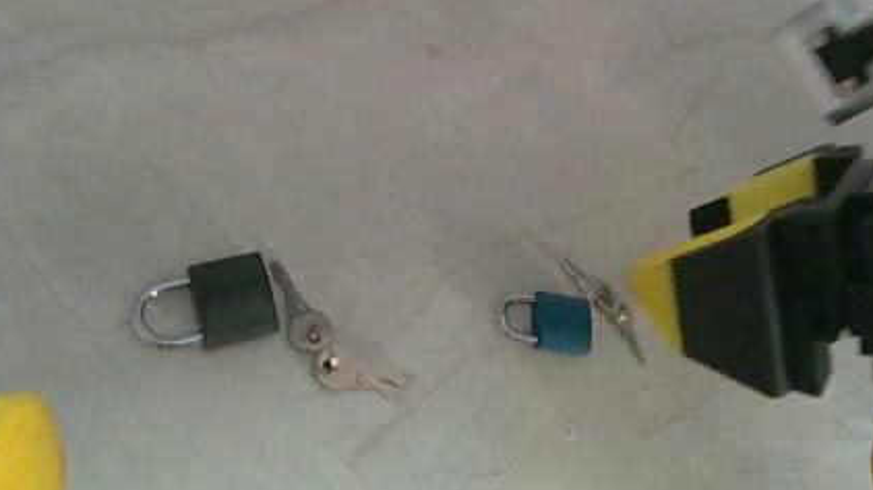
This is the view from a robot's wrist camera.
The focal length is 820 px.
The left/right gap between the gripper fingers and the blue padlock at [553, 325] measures 4.0 cm right.
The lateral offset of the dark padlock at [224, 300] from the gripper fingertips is 8.7 cm left.
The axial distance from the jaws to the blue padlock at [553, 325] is 20.6 cm.
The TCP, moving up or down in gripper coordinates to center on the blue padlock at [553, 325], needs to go 15.5 cm down.
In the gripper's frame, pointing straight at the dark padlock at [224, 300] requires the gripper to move down.
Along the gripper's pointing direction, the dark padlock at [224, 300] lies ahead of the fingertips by 17.3 cm.
